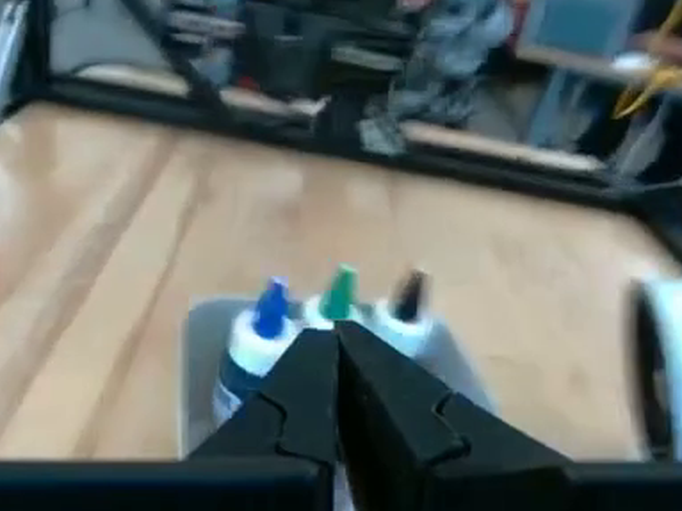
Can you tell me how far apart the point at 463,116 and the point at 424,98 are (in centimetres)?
16.9

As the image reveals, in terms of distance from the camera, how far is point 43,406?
298 millimetres

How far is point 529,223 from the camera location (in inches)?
25.32

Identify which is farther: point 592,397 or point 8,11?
point 8,11

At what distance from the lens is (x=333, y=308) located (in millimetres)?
258

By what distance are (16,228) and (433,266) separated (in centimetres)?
34.6

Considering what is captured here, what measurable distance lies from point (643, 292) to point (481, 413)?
267 millimetres

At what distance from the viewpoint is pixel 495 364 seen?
1.398ft

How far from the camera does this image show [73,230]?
440mm

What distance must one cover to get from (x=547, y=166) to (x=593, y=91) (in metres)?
2.197

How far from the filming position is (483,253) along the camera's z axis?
560 mm

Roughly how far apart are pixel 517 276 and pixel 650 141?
2395 mm

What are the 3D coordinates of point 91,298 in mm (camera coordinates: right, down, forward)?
(-170, 29, 379)

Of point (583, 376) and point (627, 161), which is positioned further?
point (627, 161)

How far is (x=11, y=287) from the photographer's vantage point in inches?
14.49

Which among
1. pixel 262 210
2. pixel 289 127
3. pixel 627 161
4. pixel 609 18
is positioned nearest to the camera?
pixel 262 210

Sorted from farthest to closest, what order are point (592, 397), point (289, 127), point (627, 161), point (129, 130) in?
point (627, 161) > point (289, 127) > point (129, 130) > point (592, 397)

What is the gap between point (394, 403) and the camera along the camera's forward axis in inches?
2.91

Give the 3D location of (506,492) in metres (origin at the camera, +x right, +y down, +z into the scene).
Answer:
(0.012, 0.018, 0.045)

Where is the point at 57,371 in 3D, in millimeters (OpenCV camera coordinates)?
(-164, 67, 320)

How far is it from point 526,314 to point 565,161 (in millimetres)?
378

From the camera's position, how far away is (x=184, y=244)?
46.0cm

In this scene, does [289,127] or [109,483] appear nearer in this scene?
[109,483]
